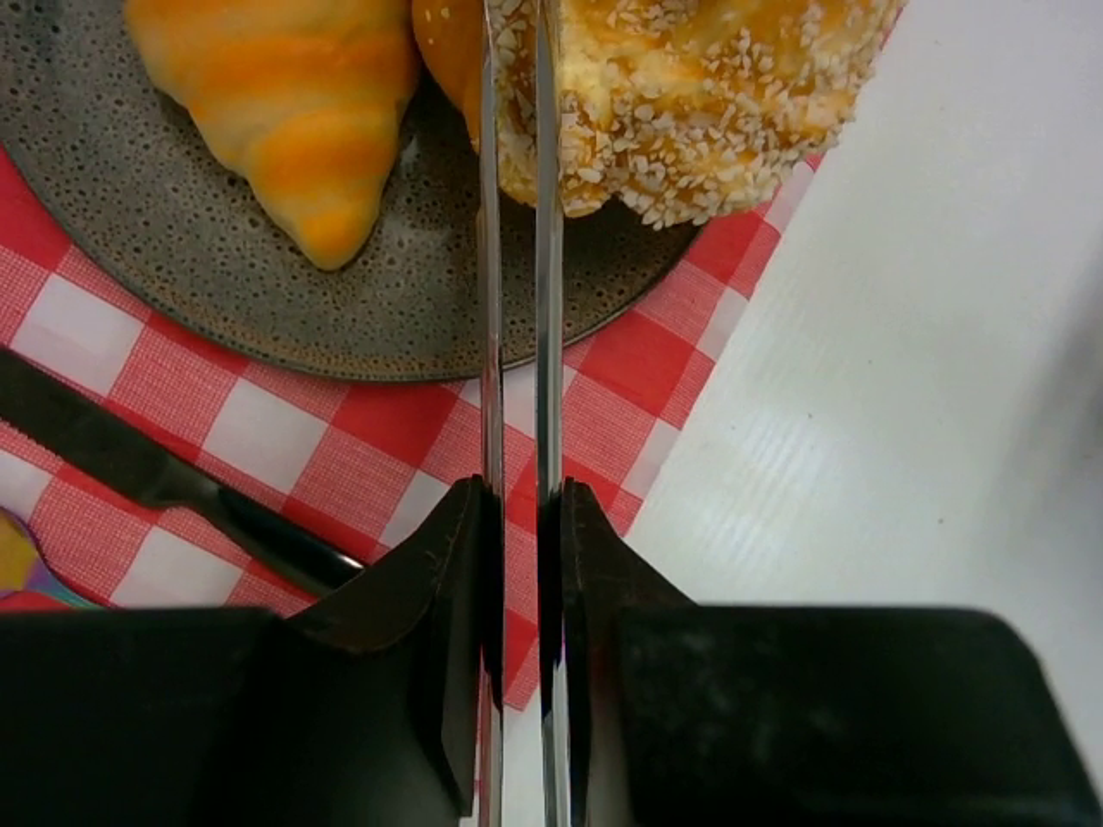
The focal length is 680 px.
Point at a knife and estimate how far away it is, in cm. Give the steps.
Location: (56, 414)
Opposite edges: (151, 508), (181, 459)
Size in pixels = √((181 − 151)² + (508 − 459)²) = 57 px
Physical size ≈ 1.8 cm
Depth = focal length × physical size ÷ size in pixels = 680 × 1.8 ÷ 57 = 21.5 cm
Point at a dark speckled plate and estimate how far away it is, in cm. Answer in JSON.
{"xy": [112, 155], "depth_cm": 20.3}
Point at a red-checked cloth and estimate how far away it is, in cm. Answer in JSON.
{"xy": [354, 460], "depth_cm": 22.7}
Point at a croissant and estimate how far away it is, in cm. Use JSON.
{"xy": [293, 87], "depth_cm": 18.5}
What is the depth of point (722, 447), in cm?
26.2
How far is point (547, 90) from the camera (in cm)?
14.6
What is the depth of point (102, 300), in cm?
21.2
